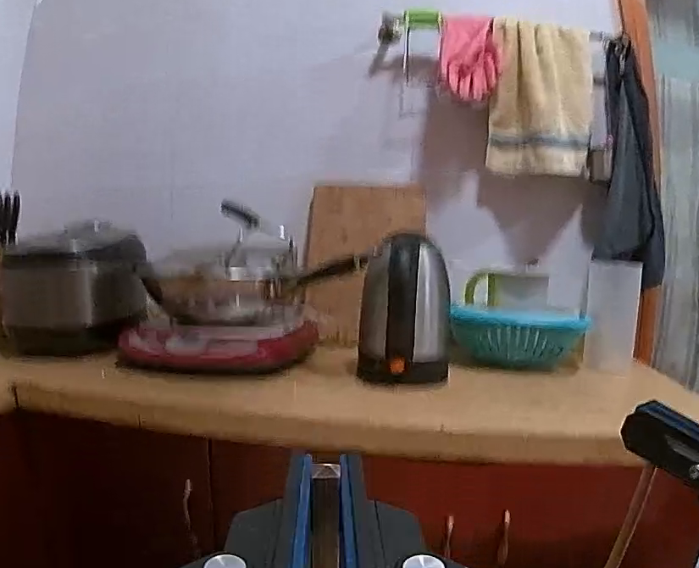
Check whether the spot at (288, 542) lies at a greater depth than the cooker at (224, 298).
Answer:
no
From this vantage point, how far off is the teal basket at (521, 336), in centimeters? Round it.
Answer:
86 centimeters
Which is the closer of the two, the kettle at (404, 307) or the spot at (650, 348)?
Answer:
the kettle at (404, 307)
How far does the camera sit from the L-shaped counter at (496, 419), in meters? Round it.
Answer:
0.63 meters
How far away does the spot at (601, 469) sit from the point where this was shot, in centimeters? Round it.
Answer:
58 centimeters
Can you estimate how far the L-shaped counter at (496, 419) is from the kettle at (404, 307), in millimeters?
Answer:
211 millimeters
